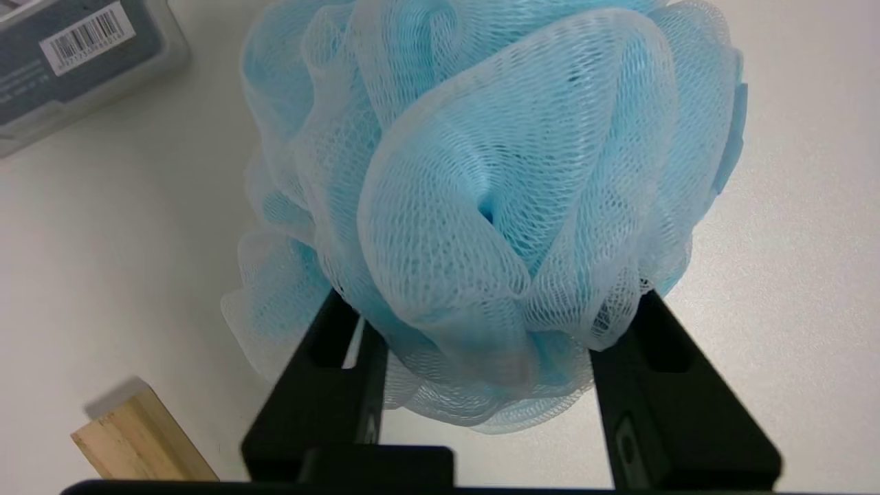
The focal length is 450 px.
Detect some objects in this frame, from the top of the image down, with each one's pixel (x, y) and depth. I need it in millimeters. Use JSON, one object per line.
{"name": "gray plastic box", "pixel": [61, 60], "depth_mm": 167}
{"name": "wooden block", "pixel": [139, 439], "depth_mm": 186}

